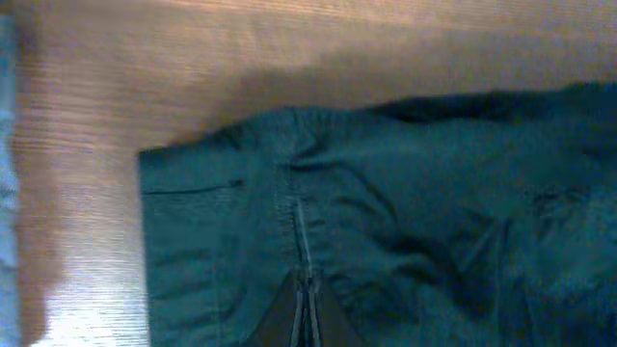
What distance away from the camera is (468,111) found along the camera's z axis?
23.4 centimetres

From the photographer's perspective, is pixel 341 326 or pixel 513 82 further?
pixel 513 82

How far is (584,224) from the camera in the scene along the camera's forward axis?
250mm

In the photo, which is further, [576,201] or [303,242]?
[576,201]

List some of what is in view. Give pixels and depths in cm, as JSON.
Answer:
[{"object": "dark fabric", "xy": [405, 193], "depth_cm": 23.4}]

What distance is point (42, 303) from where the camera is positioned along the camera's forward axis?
214mm

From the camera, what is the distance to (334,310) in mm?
67

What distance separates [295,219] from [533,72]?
0.715 feet

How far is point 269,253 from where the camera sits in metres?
0.221

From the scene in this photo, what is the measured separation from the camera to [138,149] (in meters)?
0.216

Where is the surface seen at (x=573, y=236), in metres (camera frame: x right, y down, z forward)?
(0.212, 0.050, 0.250)

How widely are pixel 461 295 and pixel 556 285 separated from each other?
8.3 cm

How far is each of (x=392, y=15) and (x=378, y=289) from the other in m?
0.204

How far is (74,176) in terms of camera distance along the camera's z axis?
0.213 meters

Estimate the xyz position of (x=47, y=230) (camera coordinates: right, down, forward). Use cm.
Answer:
(-18.0, 3.9, 21.2)

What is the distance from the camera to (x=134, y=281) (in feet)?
0.722

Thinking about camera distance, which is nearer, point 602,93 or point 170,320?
point 170,320

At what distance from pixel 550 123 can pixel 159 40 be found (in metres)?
0.297
